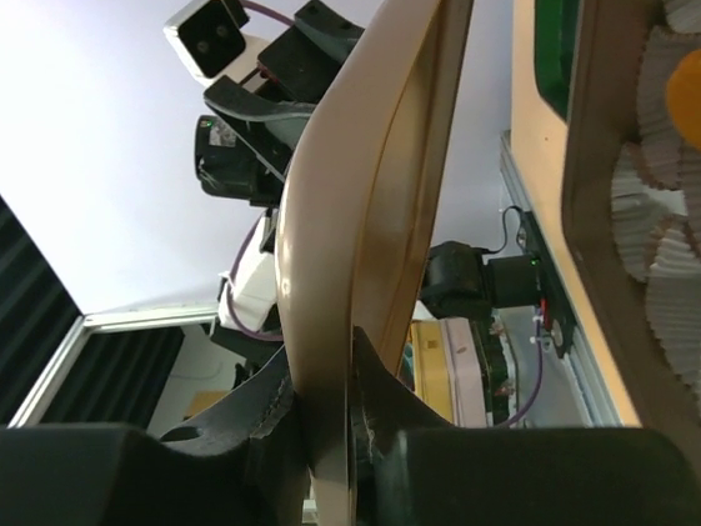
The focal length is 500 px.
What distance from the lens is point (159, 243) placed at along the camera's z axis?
91.4cm

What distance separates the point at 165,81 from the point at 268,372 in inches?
28.95

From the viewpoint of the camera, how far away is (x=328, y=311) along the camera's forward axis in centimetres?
8.7

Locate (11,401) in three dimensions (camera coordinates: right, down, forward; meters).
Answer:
(-1.204, 0.493, 1.721)

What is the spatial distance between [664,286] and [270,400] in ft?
0.733

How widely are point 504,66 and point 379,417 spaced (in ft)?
2.398

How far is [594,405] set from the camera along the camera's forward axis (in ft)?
1.483

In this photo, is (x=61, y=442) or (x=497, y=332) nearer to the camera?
(x=61, y=442)

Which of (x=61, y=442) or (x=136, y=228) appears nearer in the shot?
(x=61, y=442)

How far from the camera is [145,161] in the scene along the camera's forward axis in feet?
2.663

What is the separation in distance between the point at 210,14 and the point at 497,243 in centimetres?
70.4

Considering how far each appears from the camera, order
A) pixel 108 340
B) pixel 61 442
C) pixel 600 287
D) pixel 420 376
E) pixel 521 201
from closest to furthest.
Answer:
pixel 61 442, pixel 600 287, pixel 521 201, pixel 420 376, pixel 108 340

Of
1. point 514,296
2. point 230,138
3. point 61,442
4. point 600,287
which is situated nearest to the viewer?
point 61,442

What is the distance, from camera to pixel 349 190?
8.5 centimetres

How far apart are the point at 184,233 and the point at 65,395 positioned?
147.9 cm

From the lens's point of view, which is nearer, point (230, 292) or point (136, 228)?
point (230, 292)

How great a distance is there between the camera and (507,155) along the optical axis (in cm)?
75.2

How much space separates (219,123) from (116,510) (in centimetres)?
40.8

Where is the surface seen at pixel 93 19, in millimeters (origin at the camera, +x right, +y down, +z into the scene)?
(-355, -336, 677)

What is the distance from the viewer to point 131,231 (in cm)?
90.0

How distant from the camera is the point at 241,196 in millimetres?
444

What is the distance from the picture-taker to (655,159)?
0.770ft

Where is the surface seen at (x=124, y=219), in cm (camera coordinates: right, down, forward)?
(-40.7, -7.9, 88.5)
